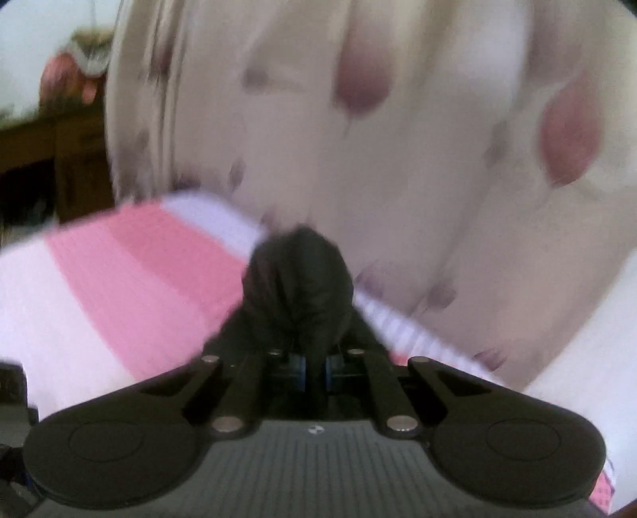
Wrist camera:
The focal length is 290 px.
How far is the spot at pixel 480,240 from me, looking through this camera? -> 34.8 cm
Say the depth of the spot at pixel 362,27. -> 29.7 cm
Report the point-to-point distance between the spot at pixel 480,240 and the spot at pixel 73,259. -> 64.3 cm
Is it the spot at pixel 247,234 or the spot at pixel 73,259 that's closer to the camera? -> the spot at pixel 73,259
